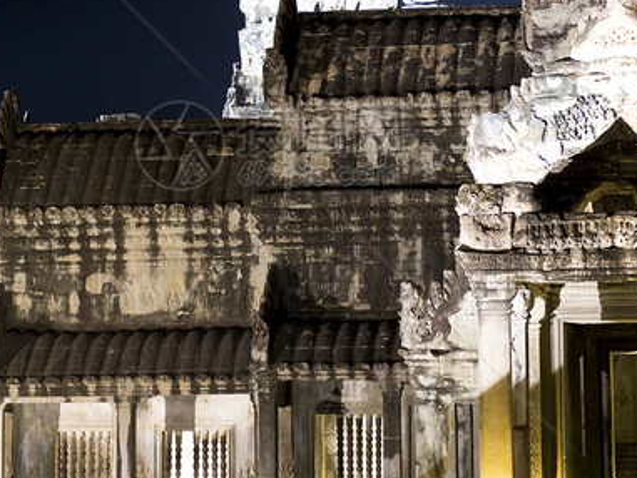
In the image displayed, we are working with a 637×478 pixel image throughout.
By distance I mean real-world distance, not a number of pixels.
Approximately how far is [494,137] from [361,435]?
7.58 m

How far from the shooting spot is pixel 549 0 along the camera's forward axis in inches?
1217

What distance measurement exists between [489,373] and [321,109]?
9373mm

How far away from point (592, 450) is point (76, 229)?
988cm

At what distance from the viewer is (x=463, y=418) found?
3210 cm

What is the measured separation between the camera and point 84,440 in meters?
37.3

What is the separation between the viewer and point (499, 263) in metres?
28.1

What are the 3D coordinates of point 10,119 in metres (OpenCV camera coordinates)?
(-5.40, -2.10, 38.34)

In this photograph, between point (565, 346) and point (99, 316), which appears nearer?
point (565, 346)

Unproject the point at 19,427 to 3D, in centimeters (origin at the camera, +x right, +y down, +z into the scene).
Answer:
(-511, 321, 3747)

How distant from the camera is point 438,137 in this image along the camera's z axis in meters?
36.2

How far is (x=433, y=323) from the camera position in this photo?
31308mm

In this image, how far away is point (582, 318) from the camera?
31587 mm

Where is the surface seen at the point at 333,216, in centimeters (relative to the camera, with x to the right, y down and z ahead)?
(25, -38, 3644)

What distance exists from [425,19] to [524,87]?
6.67 meters

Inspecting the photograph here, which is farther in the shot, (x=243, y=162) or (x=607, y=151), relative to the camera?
(x=243, y=162)

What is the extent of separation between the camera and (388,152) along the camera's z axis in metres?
36.4

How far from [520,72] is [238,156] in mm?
5033

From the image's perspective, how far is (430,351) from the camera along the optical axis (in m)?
31.3

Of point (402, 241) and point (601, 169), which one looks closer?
point (601, 169)

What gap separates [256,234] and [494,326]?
8.92m
